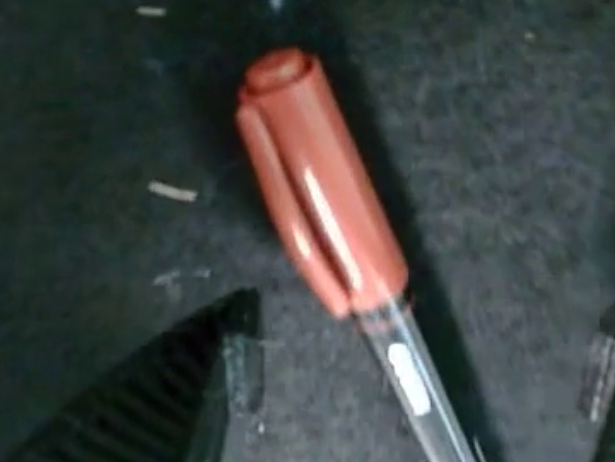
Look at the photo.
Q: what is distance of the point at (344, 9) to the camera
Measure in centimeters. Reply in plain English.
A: Measured from the camera, the point at (344, 9) is 11.4 centimeters away.
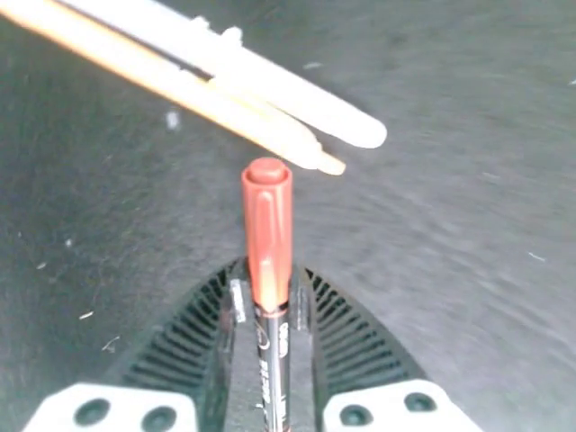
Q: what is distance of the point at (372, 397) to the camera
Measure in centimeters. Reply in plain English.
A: Measured from the camera, the point at (372, 397) is 7.7 centimeters away.
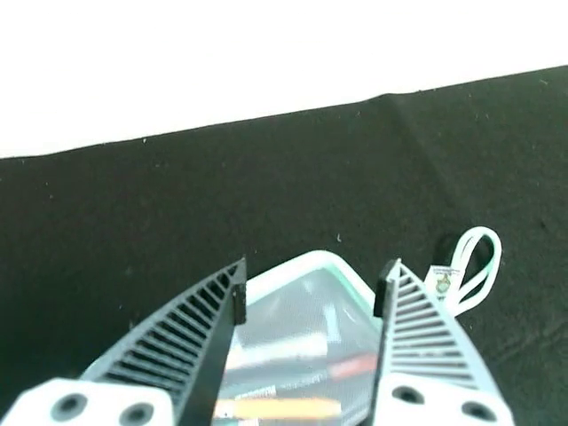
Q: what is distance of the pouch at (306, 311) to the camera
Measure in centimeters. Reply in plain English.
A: Measured from the camera, the pouch at (306, 311) is 30.3 centimeters away.
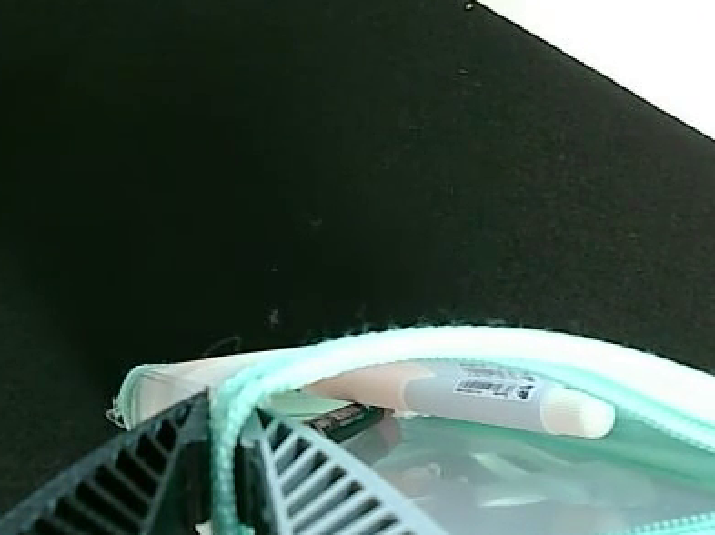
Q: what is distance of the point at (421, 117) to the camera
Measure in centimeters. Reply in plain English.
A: Measured from the camera, the point at (421, 117) is 27.4 centimeters away.
